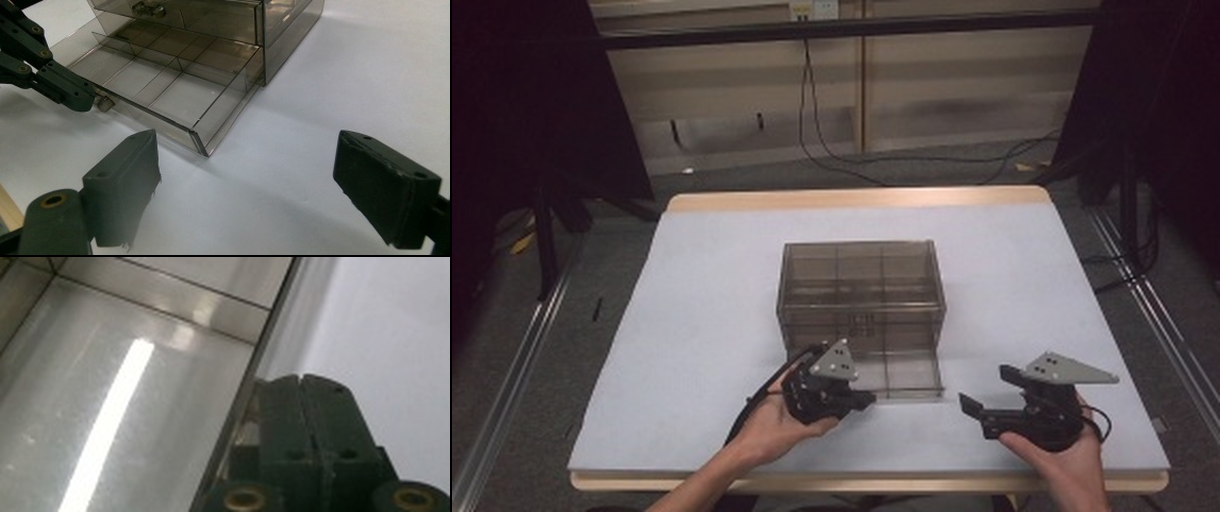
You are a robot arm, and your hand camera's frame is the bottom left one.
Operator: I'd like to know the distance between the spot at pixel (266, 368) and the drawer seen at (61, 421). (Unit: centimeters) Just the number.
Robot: 5.4
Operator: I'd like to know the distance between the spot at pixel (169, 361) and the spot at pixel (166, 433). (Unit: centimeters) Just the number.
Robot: 2.1
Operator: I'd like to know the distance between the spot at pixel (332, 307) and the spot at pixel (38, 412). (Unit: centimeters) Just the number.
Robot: 8.4
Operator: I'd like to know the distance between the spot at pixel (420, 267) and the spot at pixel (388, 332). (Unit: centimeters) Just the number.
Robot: 2.8
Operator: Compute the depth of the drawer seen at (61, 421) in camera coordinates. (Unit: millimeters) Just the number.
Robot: 126
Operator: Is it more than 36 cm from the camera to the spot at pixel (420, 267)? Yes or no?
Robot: no
